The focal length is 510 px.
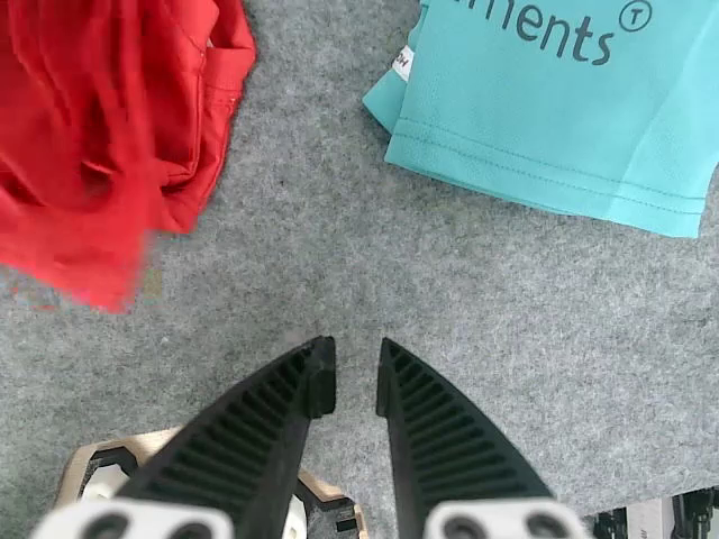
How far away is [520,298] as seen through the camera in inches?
9.69

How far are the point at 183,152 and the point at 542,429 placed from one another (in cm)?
21.6

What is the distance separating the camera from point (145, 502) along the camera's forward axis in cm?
7.6

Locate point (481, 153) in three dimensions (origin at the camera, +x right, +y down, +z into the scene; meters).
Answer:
(0.044, -0.046, 0.200)

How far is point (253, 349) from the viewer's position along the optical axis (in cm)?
23.2

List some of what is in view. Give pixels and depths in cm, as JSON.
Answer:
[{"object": "red shirt", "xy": [102, 147], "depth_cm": 19.7}, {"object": "teal shirt", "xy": [551, 101], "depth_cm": 20.4}]

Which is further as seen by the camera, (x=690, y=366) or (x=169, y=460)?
(x=690, y=366)

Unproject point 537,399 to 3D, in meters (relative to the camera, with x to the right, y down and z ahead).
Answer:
(0.085, 0.066, 0.259)

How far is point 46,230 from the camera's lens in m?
0.201

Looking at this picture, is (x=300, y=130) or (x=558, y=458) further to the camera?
(x=558, y=458)

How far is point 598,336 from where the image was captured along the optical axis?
25.6 cm

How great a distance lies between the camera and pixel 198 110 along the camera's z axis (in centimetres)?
19.2

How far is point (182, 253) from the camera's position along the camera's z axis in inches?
8.65

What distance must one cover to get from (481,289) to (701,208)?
0.098 m

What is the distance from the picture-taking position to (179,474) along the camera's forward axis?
0.084 m

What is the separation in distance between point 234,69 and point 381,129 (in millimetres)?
64

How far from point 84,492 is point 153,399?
0.166ft

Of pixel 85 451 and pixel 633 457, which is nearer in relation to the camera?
pixel 85 451
